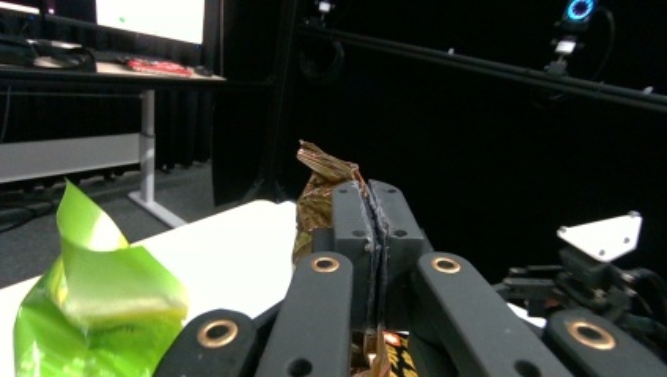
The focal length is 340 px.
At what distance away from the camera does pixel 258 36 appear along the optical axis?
1.515 m

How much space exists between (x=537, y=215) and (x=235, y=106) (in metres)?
1.294

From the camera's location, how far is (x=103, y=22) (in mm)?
1373

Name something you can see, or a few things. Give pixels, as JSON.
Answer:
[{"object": "crimped brown seal", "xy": [323, 168]}]

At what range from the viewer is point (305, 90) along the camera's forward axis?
1624 millimetres

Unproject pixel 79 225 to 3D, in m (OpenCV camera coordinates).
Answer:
(-0.136, 0.020, 0.182)

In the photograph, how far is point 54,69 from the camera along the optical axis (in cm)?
89.9

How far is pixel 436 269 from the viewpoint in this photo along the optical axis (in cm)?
7.0

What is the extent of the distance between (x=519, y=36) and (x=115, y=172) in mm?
2152

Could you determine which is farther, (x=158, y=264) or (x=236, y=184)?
(x=236, y=184)

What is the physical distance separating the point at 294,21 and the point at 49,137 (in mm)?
1184

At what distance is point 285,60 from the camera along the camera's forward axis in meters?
1.505

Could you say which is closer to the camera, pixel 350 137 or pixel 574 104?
pixel 574 104

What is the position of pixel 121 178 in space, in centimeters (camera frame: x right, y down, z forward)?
(-128.7, -6.5, 206.5)

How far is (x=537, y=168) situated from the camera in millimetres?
1137

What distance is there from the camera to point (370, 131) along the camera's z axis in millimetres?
1485

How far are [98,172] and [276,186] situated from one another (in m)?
1.087

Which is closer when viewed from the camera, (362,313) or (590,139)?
(362,313)
